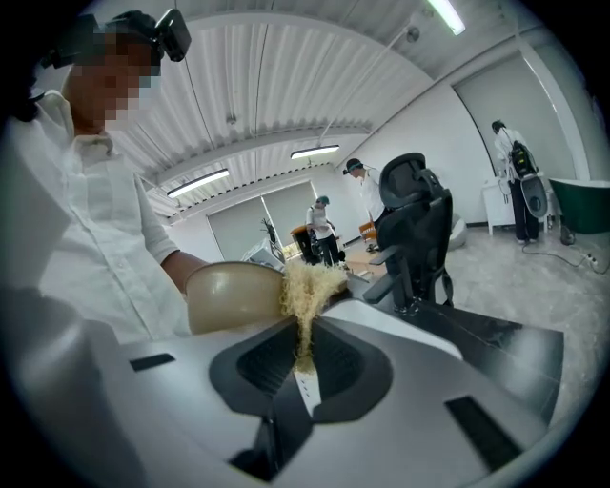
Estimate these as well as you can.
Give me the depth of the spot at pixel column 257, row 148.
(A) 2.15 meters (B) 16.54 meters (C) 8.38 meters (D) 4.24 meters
A
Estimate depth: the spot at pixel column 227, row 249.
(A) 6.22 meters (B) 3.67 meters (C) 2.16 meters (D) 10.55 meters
B
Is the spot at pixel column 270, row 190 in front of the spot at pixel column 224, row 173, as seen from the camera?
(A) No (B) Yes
A
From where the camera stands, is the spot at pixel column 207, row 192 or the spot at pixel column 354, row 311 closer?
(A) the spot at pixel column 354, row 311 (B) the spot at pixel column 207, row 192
A
